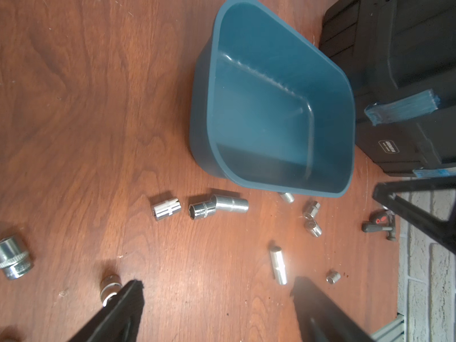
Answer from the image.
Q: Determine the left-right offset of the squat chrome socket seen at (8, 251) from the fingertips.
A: Left: 14.3 centimetres.
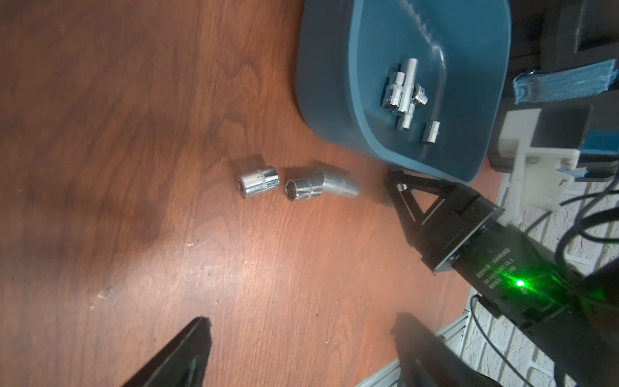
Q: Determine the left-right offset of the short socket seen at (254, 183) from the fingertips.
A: Left: 3.3 centimetres.
